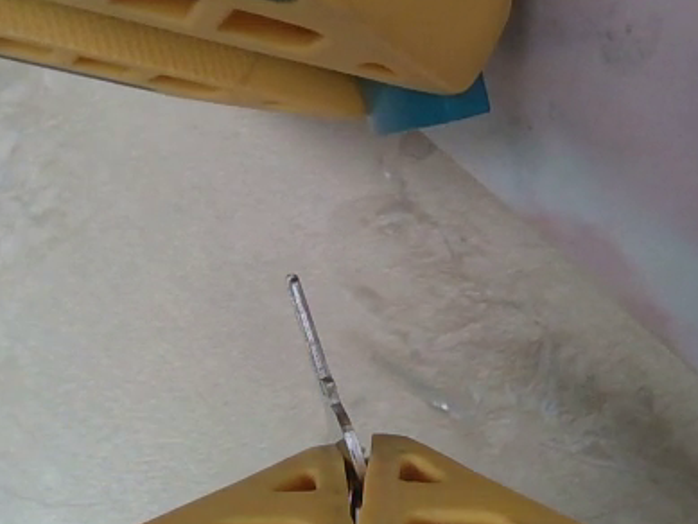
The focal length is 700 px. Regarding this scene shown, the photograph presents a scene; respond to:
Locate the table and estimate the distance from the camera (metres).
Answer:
(54, 334), 0.176 metres

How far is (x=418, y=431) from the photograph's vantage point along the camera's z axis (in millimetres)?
152

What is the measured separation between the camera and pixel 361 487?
8.1cm

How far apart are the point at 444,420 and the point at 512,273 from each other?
38mm

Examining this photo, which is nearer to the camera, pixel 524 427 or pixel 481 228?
pixel 524 427

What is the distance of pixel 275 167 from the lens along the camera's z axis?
0.609 ft

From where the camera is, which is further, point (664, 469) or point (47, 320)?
point (47, 320)

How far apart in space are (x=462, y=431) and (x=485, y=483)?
0.234ft

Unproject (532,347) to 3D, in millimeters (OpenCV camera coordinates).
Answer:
(41, 19, 155)

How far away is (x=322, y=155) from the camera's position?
0.606ft

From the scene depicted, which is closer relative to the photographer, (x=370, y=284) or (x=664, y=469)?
(x=664, y=469)

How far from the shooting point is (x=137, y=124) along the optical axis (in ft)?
0.65

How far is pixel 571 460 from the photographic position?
14.5cm

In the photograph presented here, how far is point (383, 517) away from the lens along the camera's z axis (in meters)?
0.07

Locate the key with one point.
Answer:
(320, 354)

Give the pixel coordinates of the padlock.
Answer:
(435, 106)

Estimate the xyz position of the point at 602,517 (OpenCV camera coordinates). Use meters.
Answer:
(0.050, 0.050, 0.139)

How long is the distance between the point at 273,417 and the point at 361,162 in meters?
0.07

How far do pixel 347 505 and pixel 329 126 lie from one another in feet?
0.42

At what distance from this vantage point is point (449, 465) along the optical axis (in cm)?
8.5
